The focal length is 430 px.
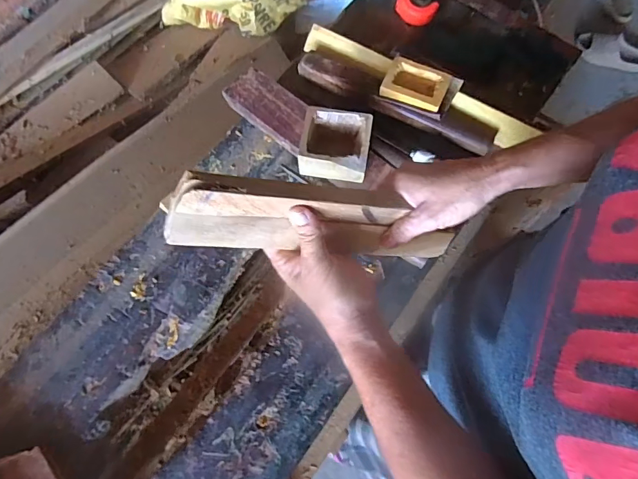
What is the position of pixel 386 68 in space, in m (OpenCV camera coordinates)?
(0.111, -0.284, 0.691)

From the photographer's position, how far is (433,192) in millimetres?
373

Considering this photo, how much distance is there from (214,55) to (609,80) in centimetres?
145.9

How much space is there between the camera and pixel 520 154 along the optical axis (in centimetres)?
36.6

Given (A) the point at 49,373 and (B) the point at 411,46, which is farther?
(B) the point at 411,46

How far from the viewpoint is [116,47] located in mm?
1277

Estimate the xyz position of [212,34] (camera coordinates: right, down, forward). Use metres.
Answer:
(-0.333, -0.645, 1.300)

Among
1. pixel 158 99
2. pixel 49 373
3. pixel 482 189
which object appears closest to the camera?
pixel 482 189

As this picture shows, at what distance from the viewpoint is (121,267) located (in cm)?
63.5

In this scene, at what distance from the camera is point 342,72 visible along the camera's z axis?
0.68 metres

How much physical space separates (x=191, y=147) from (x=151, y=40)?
50.3 cm

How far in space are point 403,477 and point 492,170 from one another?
10.03 inches

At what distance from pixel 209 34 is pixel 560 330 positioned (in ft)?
4.45

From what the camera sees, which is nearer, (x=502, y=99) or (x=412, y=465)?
(x=412, y=465)

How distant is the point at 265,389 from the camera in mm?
591

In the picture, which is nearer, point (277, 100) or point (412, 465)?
point (412, 465)

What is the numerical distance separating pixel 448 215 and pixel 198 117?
841mm

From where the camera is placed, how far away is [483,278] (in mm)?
381

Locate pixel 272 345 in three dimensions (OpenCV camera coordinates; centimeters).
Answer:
(-6.6, 14.8, 60.9)

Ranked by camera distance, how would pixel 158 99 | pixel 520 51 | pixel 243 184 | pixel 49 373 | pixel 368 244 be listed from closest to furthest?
pixel 243 184 < pixel 368 244 < pixel 49 373 < pixel 520 51 < pixel 158 99

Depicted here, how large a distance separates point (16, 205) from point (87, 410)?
24.82 inches

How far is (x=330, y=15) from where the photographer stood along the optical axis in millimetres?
1329

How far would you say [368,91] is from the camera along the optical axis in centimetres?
68.1
